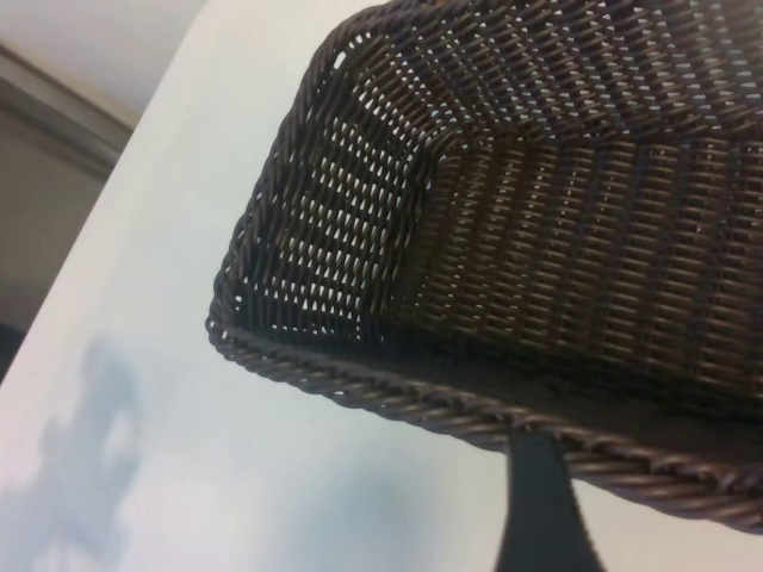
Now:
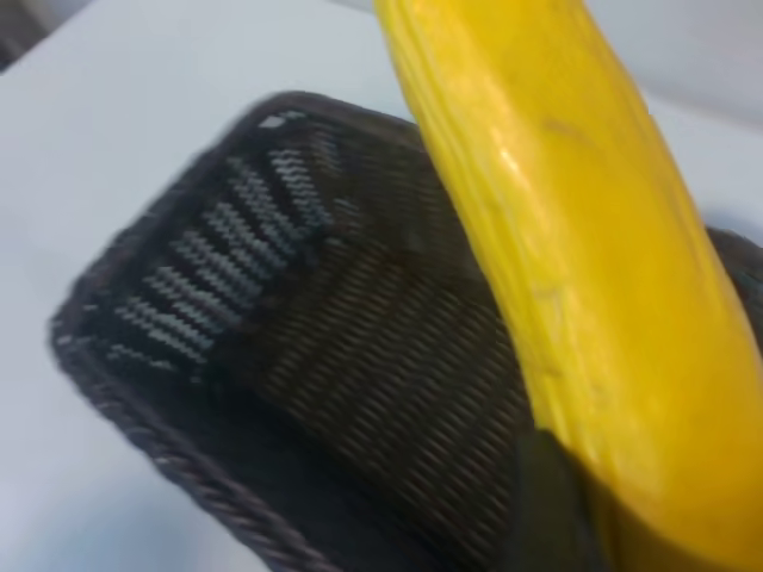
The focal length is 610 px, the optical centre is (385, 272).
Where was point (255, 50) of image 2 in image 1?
[306, 31]
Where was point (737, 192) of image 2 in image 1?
out of view
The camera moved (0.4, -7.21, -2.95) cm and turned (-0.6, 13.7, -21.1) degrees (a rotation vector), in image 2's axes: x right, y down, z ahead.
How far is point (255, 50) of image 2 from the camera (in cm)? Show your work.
In image 1: (306, 31)
Lens distortion: small
Without the rotation = (306, 31) rotated by (0.6, -13.7, 21.1) degrees = (254, -27)
Parallax in y = -27 - 50 = -77 px
Pixels from centre = -27 - 272 = -299 px
Depth = (focal length * move down - pixels from centre * move ahead) / parallax = (610 * (-7.21) - (-299) * (-2.95)) / (-77) = (-4398.1 - 882.05) / (-77) = -5280.15 / (-77) = 68.6 cm
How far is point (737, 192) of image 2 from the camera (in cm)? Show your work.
In image 1: out of view, so can't triangulate
Depth ≈ 45.1 cm
